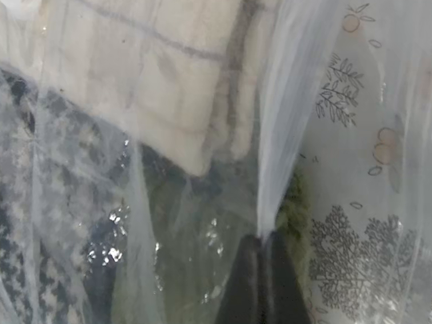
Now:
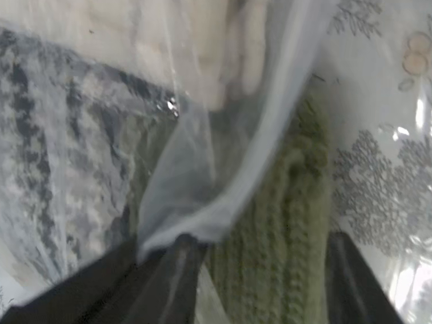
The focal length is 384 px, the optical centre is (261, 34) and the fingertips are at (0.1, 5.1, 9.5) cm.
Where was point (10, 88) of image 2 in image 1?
out of view
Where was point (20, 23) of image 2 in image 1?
[19, 68]
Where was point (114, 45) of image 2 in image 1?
[110, 103]
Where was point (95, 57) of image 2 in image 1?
[90, 111]
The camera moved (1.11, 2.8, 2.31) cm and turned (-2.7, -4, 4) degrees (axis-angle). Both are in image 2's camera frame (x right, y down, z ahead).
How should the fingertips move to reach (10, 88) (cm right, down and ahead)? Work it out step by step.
Same point in image 1: out of view, so can't triangulate
Depth ≈ 24.4 cm
Right of the camera ≈ -16.0 cm
Down from the camera ≈ 3.2 cm
Offset = (right, down, depth) − fingertips = (-16.0, 3.2, 24.4) − (0.1, 5.1, 9.5) = (-16.1, -1.9, 14.9) cm
Between the fingers? no
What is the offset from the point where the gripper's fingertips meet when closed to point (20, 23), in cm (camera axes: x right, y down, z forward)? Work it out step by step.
Same point in image 1: (19, 68)
Lens distortion: small, but non-square pixels can throw off triangulation
Depth ≈ 22.4 cm
Right of the camera = (x − centre x) × depth ÷ focal length = (20 − 261) × 22.4 ÷ 384 = -14.1 cm
Down from the camera = (y − centre y) × depth ÷ focal length = (23 − 34) × 22.4 ÷ 384 = -0.6 cm
Offset = (right, down, depth) − fingertips = (-14.1, -0.6, 22.4) − (0.1, 5.1, 9.5) = (-14.2, -5.7, 12.9) cm
Between the fingers? no
